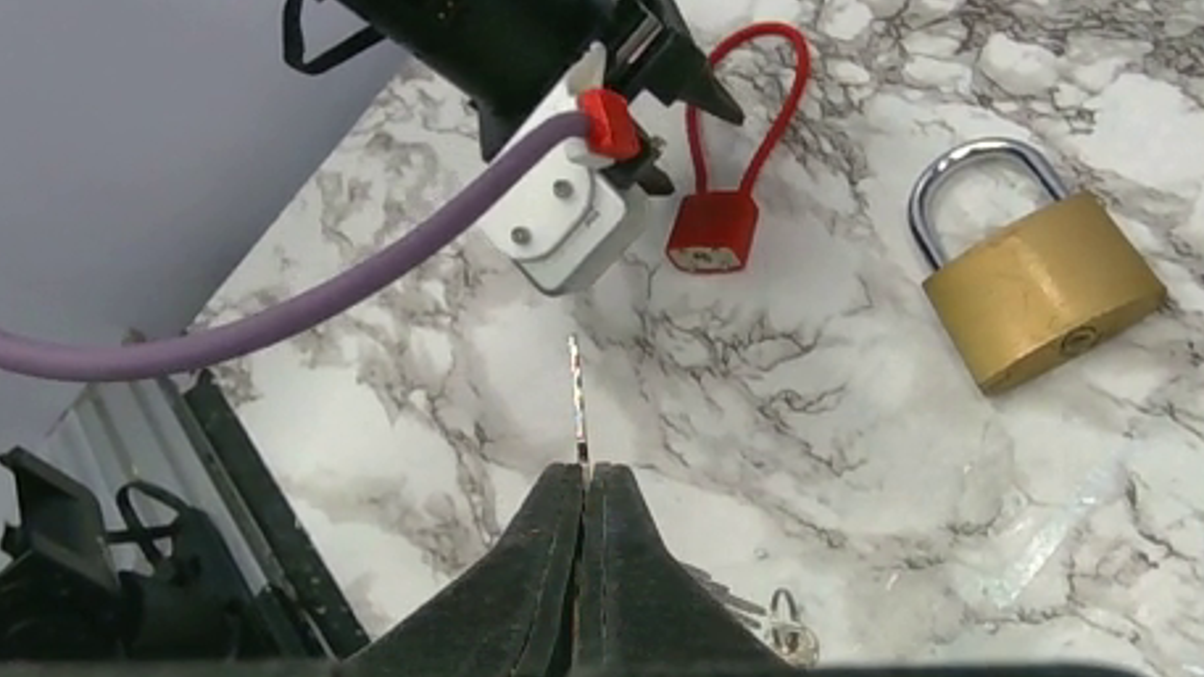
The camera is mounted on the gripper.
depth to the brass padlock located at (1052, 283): 34.9 cm.
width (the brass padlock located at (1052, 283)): 6.5 cm.
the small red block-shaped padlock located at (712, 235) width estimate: 3.5 cm.
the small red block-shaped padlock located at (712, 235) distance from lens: 43.8 cm.
